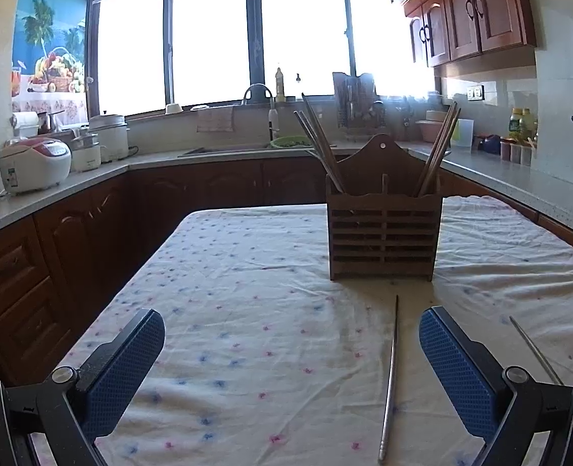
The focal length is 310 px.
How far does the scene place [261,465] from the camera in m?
0.168

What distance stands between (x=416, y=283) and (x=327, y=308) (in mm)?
129

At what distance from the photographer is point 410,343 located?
276 mm

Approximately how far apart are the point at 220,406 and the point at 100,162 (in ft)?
5.432

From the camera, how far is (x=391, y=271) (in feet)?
1.287

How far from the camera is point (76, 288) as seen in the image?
3.372 feet

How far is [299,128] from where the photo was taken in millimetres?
1861

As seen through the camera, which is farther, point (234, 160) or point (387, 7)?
point (387, 7)

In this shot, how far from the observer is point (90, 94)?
1908 millimetres

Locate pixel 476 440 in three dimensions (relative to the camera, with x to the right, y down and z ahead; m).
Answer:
(0.138, 0.154, 0.158)

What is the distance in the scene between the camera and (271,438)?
0.624ft

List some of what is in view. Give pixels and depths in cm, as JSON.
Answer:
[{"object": "white flowered cloth", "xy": [253, 292], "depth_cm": 38.7}, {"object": "wooden slatted utensil holder", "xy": [382, 232], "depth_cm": 37.4}]

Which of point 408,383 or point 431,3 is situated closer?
point 408,383

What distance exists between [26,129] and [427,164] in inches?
72.75

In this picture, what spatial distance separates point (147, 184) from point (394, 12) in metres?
1.982

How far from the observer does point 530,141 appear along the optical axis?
84.7 centimetres

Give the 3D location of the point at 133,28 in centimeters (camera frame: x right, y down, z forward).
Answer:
(-118.6, -154.9, 180.1)

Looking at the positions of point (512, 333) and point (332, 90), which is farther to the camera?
point (332, 90)
